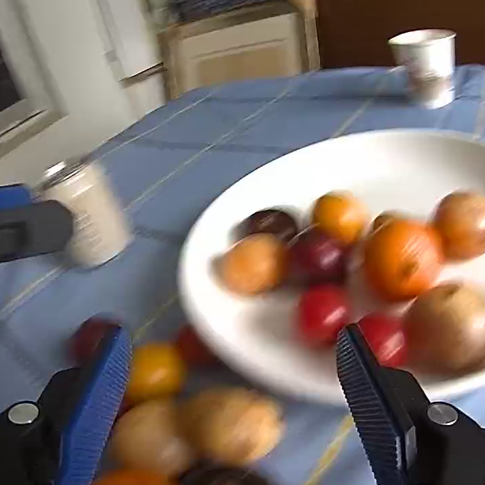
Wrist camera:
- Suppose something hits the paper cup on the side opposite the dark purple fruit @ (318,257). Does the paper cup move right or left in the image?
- left
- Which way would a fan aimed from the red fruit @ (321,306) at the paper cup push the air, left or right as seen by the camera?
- right
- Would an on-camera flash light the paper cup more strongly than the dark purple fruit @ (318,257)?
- no
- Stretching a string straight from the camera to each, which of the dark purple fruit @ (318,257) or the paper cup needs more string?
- the paper cup
